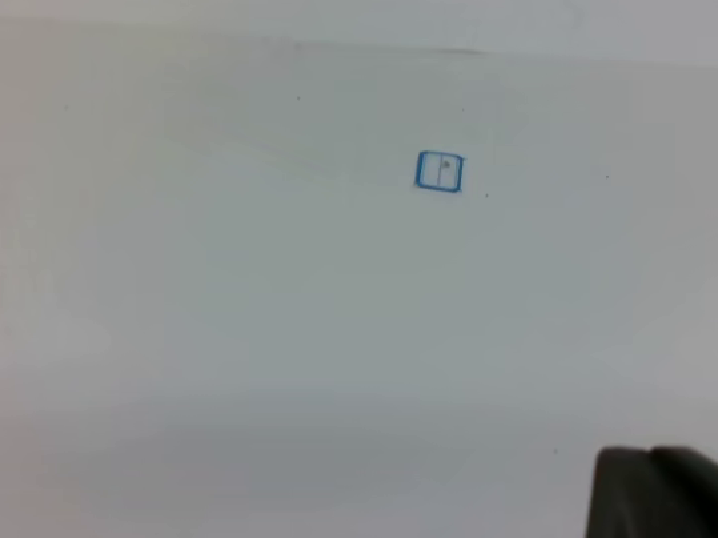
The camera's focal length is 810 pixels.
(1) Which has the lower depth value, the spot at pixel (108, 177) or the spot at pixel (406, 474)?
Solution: The spot at pixel (406, 474)
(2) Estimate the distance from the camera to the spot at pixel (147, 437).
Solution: 30.9 centimeters
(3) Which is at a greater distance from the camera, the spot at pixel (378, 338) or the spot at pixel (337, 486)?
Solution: The spot at pixel (378, 338)
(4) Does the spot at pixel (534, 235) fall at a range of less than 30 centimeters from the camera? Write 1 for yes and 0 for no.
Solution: 0
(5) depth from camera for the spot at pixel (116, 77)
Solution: 51.1 centimeters
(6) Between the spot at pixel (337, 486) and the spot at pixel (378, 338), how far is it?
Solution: 8.5 centimeters
